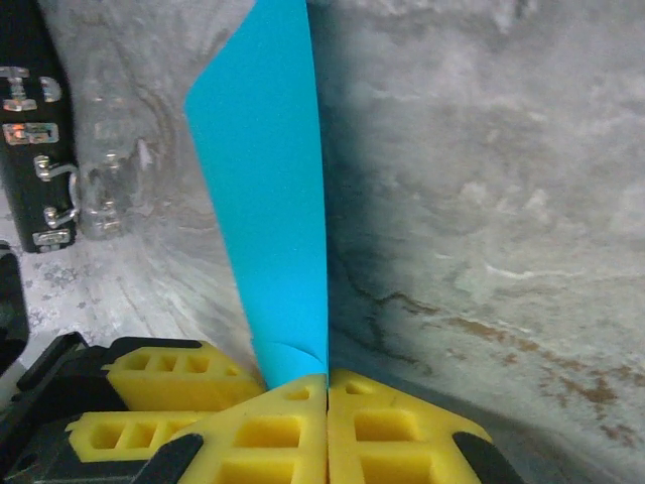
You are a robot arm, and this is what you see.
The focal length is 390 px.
**Question:** What's the z-distance of point (21, 107) from the camera? (in mm)
**Answer:** 352

**Question:** How far does the paper near (272, 202) lie from the point of view of this shot? (in mm)
**Answer:** 128

**Question:** So how far away from us is point (374, 228) in this picture? (in mm)
**Answer:** 98

**Question:** Point (175, 145) to the paper near (272, 202), how far? (in mm)
**Answer:** 90

